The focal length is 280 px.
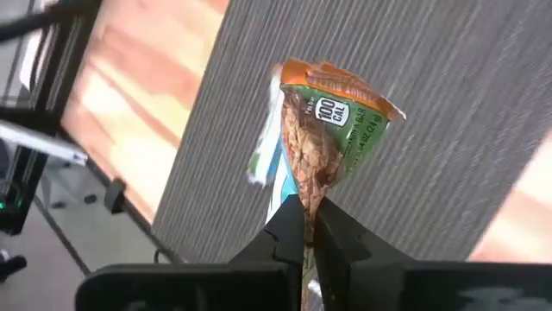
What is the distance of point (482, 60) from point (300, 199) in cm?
25.4

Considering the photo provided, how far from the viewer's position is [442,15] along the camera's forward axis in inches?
10.24

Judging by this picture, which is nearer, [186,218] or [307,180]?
[307,180]

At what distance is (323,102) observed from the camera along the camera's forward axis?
0.315 feet

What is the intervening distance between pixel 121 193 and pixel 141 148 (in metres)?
0.086

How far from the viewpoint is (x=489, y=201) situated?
249 millimetres

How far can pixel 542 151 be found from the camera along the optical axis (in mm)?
233

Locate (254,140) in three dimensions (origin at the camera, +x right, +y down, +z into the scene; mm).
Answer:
(-27, -21, 346)

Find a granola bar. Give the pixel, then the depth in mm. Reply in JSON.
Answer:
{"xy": [332, 130], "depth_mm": 96}

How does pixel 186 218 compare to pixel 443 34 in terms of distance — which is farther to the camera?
pixel 186 218

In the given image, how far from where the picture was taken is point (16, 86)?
1.767 ft

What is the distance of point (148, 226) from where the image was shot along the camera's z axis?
17.03 inches

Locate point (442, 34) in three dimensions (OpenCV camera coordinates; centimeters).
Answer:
(15.7, -11.5, 26.0)

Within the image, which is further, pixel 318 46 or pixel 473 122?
pixel 318 46

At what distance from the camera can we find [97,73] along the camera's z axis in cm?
47.7

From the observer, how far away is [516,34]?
0.238 metres

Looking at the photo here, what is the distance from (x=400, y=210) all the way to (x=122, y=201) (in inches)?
16.53

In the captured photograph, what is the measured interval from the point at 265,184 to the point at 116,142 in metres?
0.283
